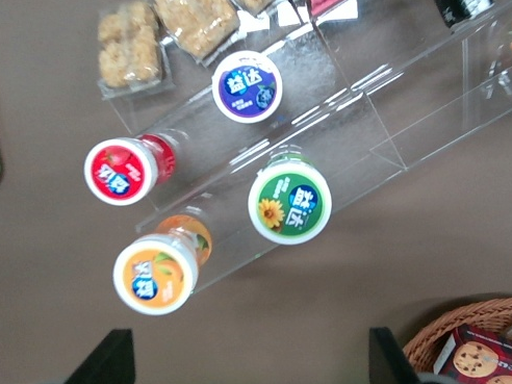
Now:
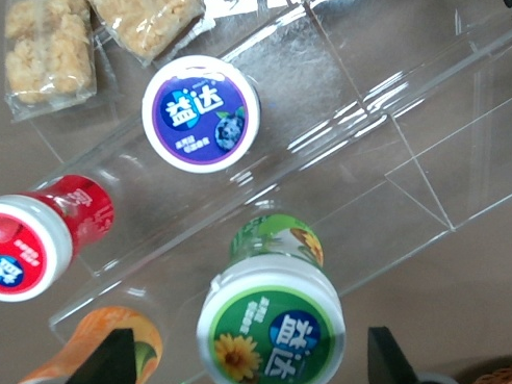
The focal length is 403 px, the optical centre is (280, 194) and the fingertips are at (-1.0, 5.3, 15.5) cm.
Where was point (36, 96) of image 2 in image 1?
[121, 81]
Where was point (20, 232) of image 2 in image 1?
[130, 158]
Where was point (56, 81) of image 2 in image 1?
[136, 71]
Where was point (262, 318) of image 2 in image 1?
[286, 189]
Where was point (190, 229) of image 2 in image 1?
[233, 164]
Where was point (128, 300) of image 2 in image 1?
[189, 212]
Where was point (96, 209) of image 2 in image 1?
[166, 156]
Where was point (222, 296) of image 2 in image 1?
[263, 177]
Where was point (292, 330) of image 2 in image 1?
[302, 197]
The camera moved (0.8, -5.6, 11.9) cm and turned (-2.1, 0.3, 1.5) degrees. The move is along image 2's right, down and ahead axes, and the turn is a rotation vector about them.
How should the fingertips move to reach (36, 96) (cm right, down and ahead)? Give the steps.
Match in image 1: (121, 81)
Lens distortion: small
With the camera's turn undone = (121, 81) rotated by (2.1, -0.3, -1.5) degrees = (114, 69)
Shift in x = 114 - 36 = 78 px
Pixels from centre = 114 - 280 = -166 px
Depth = (focal length * move right - pixels from centre * move ahead) / shift = (403 * 0.8 - (-166) * 11.9) / 78 = (322.4 - (-1975.4)) / 78 = 2297.8 / 78 = 29.5 cm
Right of the camera: about -18.1 cm
Down from the camera: about -7.3 cm
Offset = (right, down, depth) - fingertips = (-18.1, -7.3, 29.5) - (-1.0, 5.3, 15.5) = (-17.1, -12.6, 14.0) cm
Between the fingers? no
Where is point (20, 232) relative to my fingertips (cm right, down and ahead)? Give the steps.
Match in image 1: (130, 158)
Lens distortion: small
With the camera's turn undone = (130, 158) rotated by (2.1, -0.3, -1.5) degrees = (126, 147)
Shift in x = 126 - 20 = 106 px
Pixels from centre = 126 - 280 = -154 px
Depth = (focal length * move right - pixels from centre * move ahead) / shift = (403 * 0.8 - (-154) * 11.9) / 106 = (322.4 - (-1832.6)) / 106 = 2155 / 106 = 20.3 cm
Right of the camera: about -13.3 cm
Down from the camera: about 2.0 cm
Offset = (right, down, depth) - fingertips = (-13.3, 2.0, 20.3) - (-1.0, 5.3, 15.5) = (-12.3, -3.3, 4.8) cm
Between the fingers? no
